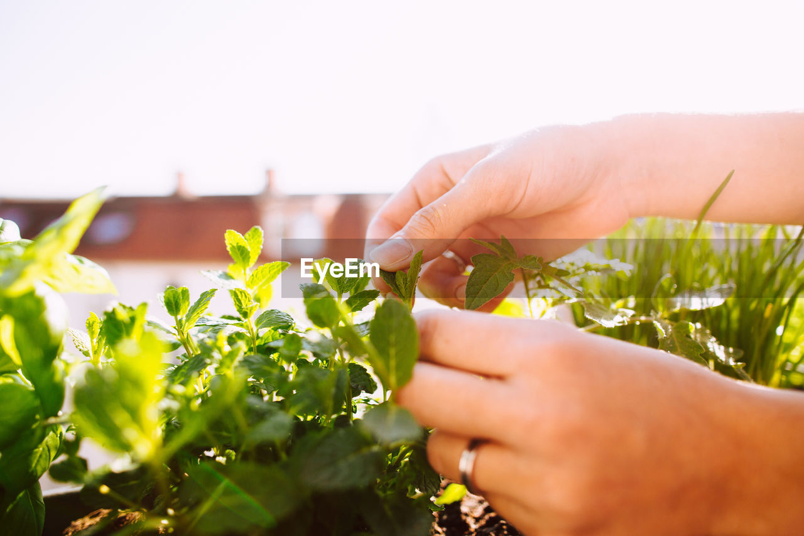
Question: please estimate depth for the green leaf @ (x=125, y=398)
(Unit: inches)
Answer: 6.1 inches

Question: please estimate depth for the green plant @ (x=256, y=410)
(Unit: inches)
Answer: 7.1 inches

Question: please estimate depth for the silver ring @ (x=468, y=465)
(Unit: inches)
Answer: 8.3 inches

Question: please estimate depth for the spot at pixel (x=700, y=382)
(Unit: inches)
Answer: 8.5 inches

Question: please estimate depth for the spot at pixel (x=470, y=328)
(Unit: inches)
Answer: 8.4 inches

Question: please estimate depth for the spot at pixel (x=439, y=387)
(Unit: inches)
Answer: 7.9 inches

